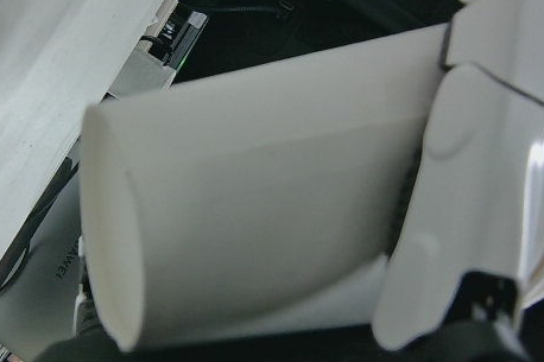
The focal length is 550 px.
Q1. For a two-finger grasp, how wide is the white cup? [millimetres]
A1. Probably around 50 mm.

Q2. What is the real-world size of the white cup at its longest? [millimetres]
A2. 70 mm or so.

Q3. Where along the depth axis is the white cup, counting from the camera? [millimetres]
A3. That's 105 mm.

